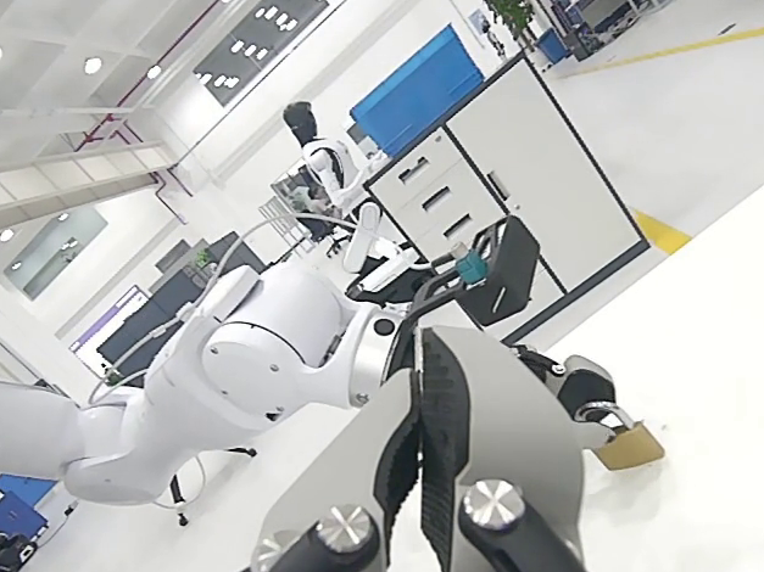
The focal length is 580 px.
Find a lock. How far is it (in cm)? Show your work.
Pixel: (629, 448)
Edge pixels: (583, 405), (643, 464)
Apparent size = √((643 - 583)² + (464 - 405)²) = 84 px
Physical size ≈ 6.2 cm
Depth = focal length · physical size / apparent size = 580 · 6.2 / 84 = 42.8 cm
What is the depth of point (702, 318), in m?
0.493
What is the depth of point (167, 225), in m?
6.217
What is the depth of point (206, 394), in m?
0.459
